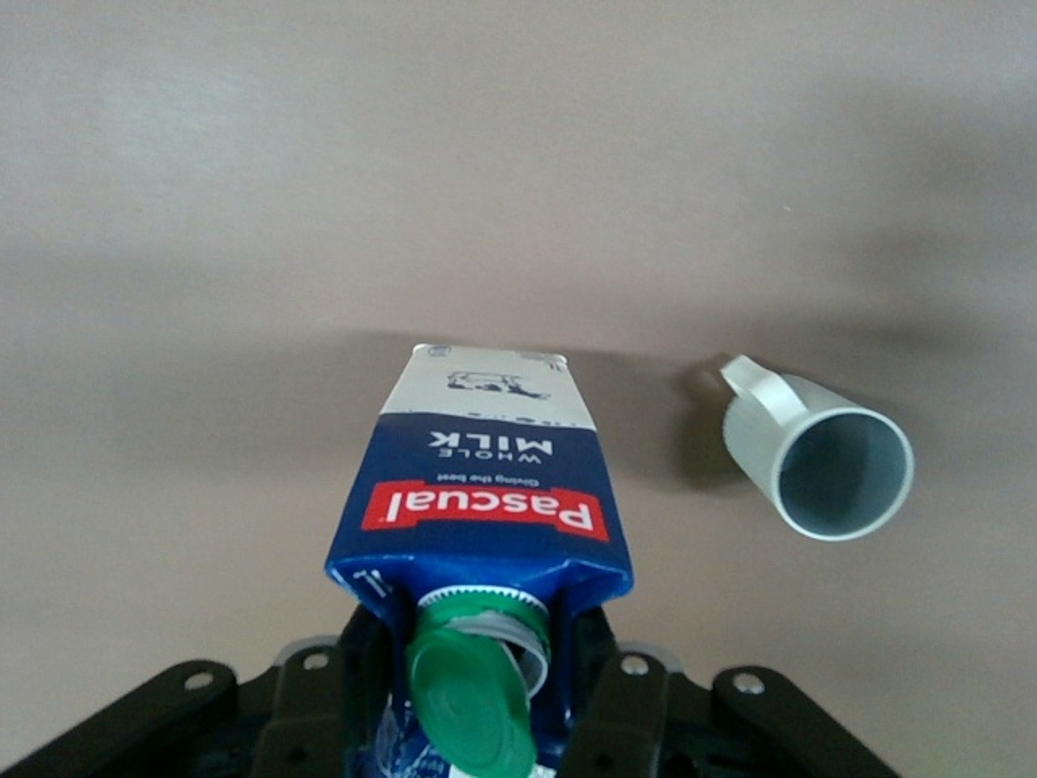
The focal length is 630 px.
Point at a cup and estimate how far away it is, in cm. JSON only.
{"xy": [827, 457], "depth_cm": 42.9}
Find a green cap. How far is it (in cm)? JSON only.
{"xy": [470, 697], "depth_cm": 12.2}
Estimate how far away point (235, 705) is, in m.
0.11
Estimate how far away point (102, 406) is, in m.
0.44
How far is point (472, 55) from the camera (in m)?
0.38
